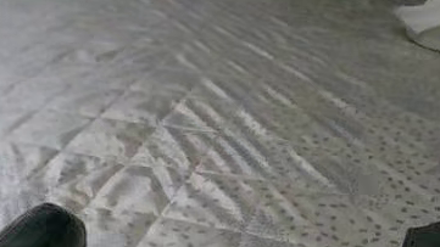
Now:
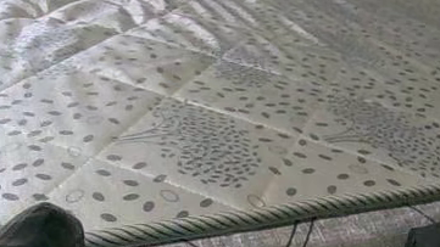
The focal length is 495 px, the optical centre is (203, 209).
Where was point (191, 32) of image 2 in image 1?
[216, 200]
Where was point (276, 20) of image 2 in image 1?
[286, 157]
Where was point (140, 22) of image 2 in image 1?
[171, 195]
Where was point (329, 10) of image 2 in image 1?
[333, 123]
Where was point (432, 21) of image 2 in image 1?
[429, 109]
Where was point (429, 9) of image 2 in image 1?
[427, 86]
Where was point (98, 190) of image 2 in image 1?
out of view
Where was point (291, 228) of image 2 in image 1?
out of view
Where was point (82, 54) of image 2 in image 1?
out of view
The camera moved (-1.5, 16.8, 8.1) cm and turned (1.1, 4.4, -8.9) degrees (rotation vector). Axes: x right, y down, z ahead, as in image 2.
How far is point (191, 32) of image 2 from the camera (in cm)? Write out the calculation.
Same point in image 1: (216, 200)
Lens distortion: small
Without the rotation = (216, 200) rotated by (-1.1, -4.4, 8.9) degrees = (179, 209)
Disparity in y = 209 - 32 = 177 px
Pixels from centre = 209 - 209 = 0 px
Depth = (focal length × move down - pixels from centre × move ahead) / disparity = (495 × 16.8 - 0 × 8.1) / 177 = (8316 - 0) / 177 = 8316 / 177 = 47.0 cm
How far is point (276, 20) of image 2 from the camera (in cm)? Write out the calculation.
Same point in image 1: (286, 157)
Lens distortion: small
Without the rotation = (286, 157) rotated by (-1.1, -4.4, 8.9) degrees = (254, 177)
Disparity in y = 177 - 20 = 157 px
Pixels from centre = 177 - 209 = -32 px
Depth = (focal length × move down - pixels from centre × move ahead) / disparity = (495 × 16.8 - (-32) × 8.1) / 157 = (8316 - (-259.2)) / 157 = 8575.2 / 157 = 54.6 cm
